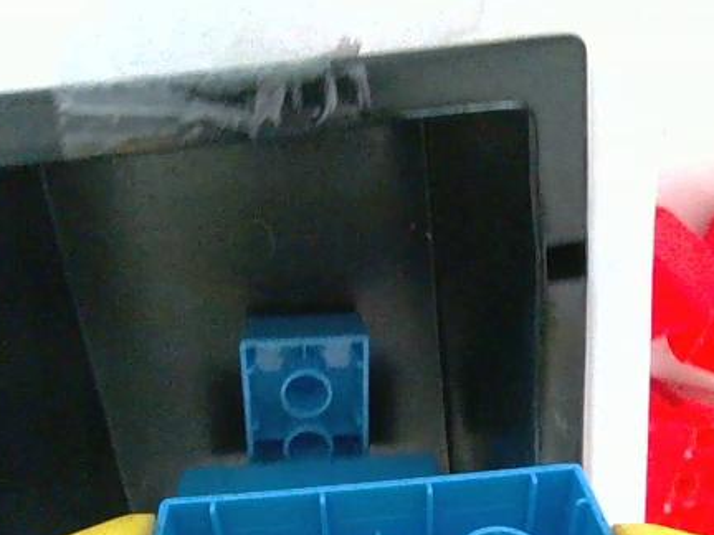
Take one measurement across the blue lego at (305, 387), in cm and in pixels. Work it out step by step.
Actual size: about 3.1 cm
Endpoints: (243, 390), (366, 385)
Size in pixels = sqrt((366 - 243)^2 + (390 - 385)^2) = 123 px
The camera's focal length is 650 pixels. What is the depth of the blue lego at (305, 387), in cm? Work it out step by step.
Distance from the camera = focal length * actual size / size in pixels = 650 * 3.1 / 123 = 16.4 cm
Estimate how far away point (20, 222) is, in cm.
14.5
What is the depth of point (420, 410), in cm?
19.5
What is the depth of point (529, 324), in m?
0.115
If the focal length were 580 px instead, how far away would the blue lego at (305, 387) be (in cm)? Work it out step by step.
Distance from the camera = focal length * actual size / size in pixels = 580 * 3.1 / 123 = 14.6 cm
